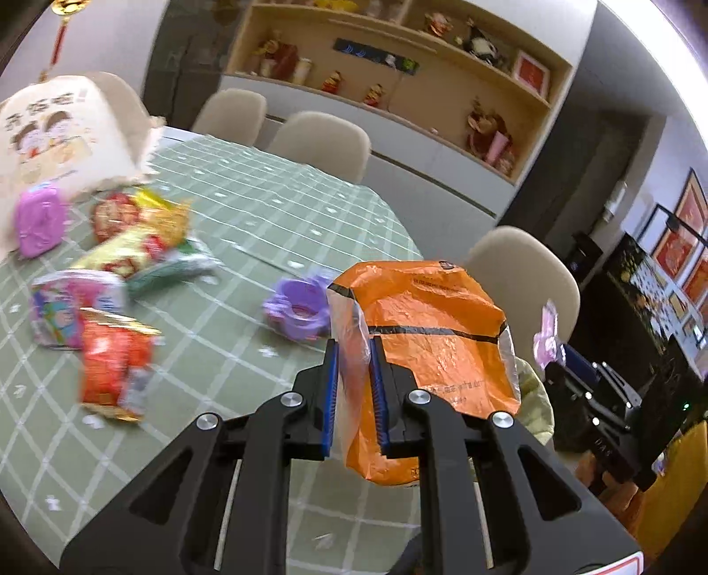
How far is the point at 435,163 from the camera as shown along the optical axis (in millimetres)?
1147

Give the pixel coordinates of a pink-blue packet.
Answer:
[71, 305]

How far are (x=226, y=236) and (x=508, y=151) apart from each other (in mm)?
1397

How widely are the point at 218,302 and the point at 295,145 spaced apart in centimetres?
89.7

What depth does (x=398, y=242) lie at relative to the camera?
51.4 centimetres

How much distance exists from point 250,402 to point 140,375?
102 mm

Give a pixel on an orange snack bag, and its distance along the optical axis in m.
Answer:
[425,336], 0.146 m

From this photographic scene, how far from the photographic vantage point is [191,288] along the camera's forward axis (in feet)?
0.847

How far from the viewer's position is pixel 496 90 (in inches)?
41.13

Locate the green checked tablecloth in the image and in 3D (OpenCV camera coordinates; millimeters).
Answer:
(266, 199), at (-154, -149, 458)

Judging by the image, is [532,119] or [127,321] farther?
[532,119]

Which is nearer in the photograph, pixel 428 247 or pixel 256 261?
pixel 256 261

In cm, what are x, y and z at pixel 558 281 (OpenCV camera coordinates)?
(55.3, -0.3, 57.4)

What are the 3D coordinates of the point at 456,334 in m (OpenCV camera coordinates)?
(0.065, 0.032, 0.157)

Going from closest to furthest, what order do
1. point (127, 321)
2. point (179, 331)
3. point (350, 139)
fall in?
point (127, 321) < point (179, 331) < point (350, 139)

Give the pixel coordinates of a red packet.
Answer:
[115,372]

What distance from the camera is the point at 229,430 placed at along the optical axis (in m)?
0.068

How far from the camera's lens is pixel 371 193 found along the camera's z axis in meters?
0.671

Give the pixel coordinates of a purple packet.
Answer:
(40, 221)

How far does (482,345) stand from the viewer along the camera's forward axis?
16.4cm

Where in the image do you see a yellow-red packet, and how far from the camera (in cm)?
[142, 235], 20.7 cm

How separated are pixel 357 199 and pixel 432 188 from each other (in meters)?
0.748

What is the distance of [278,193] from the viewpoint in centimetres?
49.1
